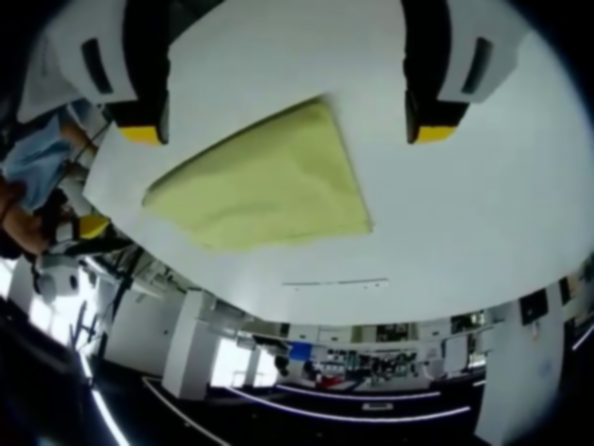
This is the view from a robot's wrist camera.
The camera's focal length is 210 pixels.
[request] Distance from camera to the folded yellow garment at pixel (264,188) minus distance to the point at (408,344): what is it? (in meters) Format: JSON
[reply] {"value_m": -1.54}
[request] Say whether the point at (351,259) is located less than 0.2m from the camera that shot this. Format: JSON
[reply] {"value": false}
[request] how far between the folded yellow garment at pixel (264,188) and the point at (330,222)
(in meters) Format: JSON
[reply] {"value_m": 0.11}
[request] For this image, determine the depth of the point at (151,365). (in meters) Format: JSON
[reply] {"value_m": 3.09}
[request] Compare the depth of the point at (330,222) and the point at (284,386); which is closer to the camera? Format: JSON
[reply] {"value": "point at (330,222)"}
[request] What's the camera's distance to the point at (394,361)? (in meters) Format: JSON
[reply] {"value_m": 4.20}
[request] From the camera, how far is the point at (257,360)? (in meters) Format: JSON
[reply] {"value_m": 5.69}
